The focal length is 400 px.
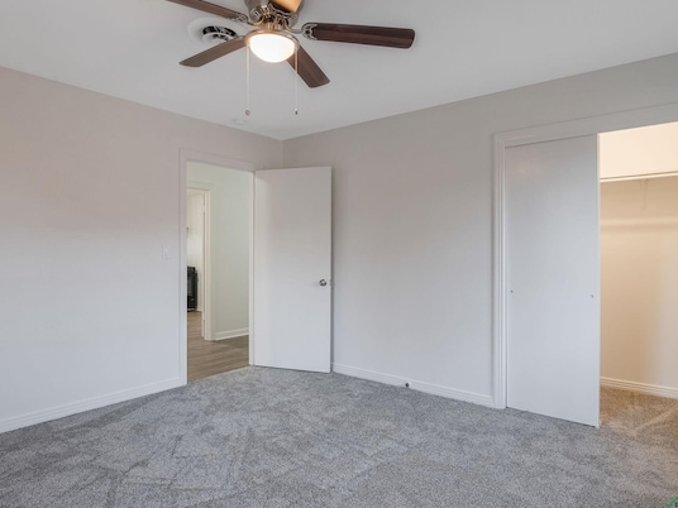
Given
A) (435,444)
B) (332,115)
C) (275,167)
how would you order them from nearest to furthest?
(435,444)
(332,115)
(275,167)

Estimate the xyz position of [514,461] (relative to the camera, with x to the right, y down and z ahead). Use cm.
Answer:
(104, 124, 242)

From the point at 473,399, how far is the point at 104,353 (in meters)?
3.05

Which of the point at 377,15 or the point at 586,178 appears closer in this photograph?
the point at 377,15

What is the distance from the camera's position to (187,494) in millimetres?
2047

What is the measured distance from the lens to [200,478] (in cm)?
220

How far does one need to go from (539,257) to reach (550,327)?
1.77 feet

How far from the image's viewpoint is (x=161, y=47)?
2.50 metres

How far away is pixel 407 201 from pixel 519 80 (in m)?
1.28

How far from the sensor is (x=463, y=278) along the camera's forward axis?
11.2 ft

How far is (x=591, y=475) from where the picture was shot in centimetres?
228

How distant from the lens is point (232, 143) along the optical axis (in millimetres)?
4167

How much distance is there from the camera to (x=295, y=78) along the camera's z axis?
297 cm

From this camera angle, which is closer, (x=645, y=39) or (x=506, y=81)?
(x=645, y=39)

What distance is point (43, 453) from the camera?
244cm

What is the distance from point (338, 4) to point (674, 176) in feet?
10.5

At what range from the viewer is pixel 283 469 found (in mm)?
2303

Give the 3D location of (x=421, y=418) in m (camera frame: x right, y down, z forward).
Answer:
(0.62, 1.24, 3.04)

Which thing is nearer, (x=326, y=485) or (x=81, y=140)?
(x=326, y=485)

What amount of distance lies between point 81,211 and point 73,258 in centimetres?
37

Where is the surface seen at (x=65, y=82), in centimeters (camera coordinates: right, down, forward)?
(-205, -128, 299)

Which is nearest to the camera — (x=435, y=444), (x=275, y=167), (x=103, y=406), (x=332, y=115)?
(x=435, y=444)

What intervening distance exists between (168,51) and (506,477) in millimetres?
3249
